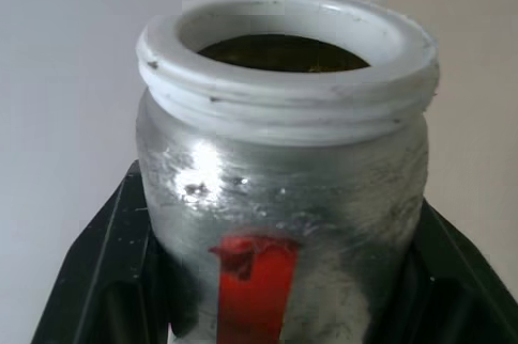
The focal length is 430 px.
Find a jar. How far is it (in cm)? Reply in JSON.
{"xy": [282, 189], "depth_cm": 5.3}
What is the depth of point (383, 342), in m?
0.070
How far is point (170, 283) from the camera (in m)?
0.066
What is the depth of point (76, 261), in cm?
6.2
